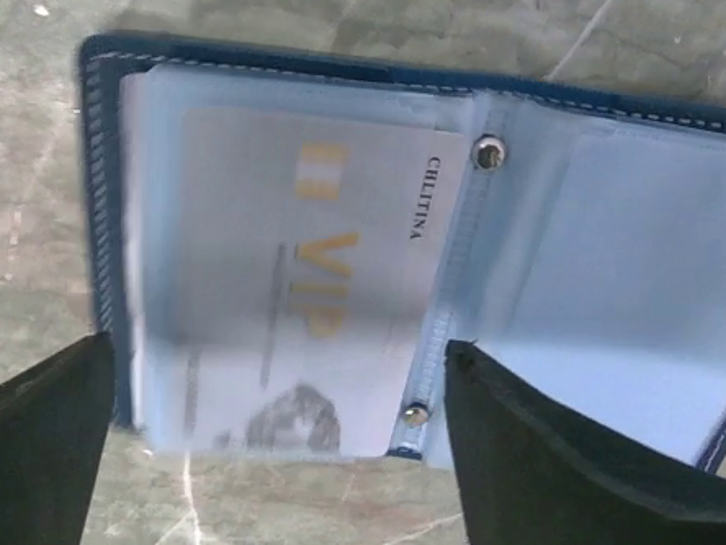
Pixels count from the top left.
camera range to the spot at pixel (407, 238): 147 mm
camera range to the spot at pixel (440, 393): 172 mm
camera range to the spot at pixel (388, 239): 147 mm
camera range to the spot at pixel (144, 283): 153 mm
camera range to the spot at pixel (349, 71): 135 mm
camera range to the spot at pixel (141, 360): 165 mm
